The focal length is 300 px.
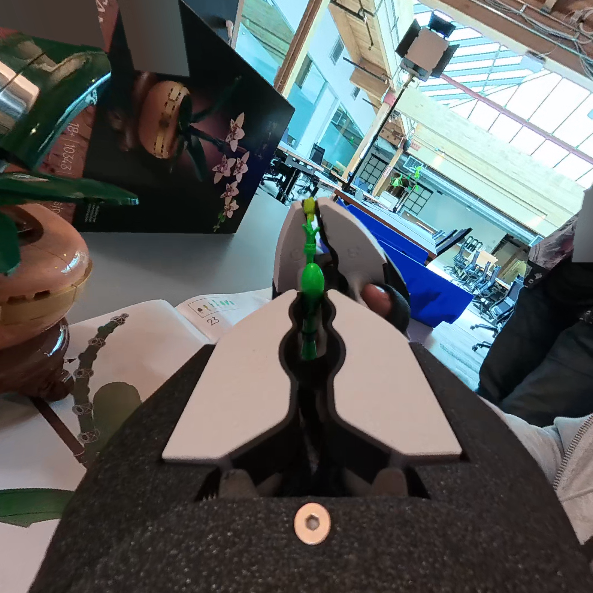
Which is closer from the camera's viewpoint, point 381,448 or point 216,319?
point 381,448

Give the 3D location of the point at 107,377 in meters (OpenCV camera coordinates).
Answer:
(-0.101, 0.044, 0.167)

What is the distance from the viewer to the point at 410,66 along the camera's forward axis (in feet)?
6.44

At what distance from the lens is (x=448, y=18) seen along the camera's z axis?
372.6cm

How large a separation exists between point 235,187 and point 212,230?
0.07 m

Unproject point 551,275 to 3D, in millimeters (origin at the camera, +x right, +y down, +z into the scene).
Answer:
(655, -53, 741)

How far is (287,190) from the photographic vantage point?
14.506ft

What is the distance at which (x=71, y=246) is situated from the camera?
13.1 cm

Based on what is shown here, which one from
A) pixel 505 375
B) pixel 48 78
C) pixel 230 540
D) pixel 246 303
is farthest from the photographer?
pixel 505 375

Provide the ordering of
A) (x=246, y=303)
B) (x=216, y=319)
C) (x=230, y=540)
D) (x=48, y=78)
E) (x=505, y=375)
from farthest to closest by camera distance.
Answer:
(x=505, y=375), (x=246, y=303), (x=216, y=319), (x=48, y=78), (x=230, y=540)

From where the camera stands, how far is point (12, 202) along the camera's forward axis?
11.0 centimetres

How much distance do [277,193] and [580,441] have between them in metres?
4.71

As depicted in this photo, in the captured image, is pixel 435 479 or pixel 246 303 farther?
pixel 246 303

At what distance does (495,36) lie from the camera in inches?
135.25

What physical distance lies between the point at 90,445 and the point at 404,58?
252.7cm

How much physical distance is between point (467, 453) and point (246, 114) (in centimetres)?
37.4

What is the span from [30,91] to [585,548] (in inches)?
15.94

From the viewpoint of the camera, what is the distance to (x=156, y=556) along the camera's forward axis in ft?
0.15

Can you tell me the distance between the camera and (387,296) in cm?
16.0

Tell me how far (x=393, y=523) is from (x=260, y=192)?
2.972 feet

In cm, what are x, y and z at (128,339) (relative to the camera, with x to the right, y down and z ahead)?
(-10.2, 2.7, 19.1)

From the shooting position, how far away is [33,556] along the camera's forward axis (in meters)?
0.10
